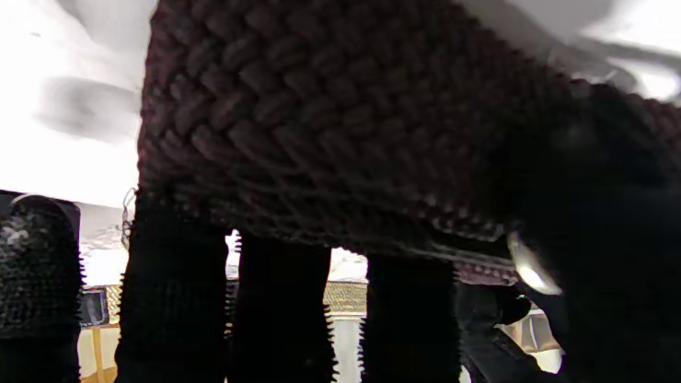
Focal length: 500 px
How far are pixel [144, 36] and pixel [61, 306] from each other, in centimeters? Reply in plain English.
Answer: Around 5.6 cm, point to point.
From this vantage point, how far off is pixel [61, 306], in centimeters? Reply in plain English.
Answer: Its depth is about 9.4 cm.
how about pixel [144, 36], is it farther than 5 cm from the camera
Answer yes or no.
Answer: yes
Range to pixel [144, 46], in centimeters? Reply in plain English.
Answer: About 9.1 cm.
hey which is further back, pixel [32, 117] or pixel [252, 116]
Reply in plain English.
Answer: Pixel [32, 117], it's more distant.
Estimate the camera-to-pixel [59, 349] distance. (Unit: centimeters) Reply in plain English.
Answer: The depth is 9.5 cm.
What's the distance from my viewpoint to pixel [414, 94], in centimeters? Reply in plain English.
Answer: 7.4 cm from the camera.
